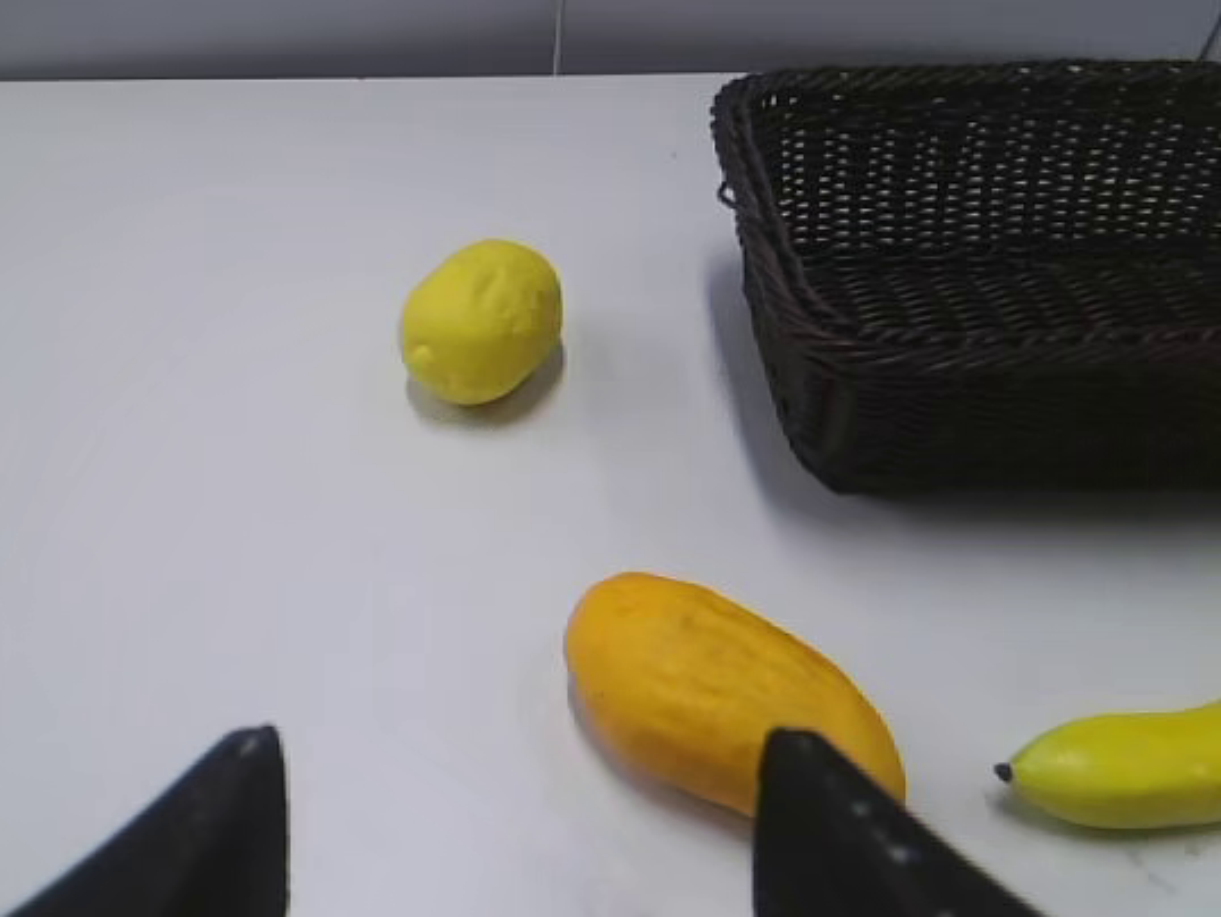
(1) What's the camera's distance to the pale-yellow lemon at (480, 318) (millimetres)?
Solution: Approximately 440 millimetres.
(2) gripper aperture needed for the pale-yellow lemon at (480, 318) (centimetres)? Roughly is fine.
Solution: I'd estimate 8 centimetres.
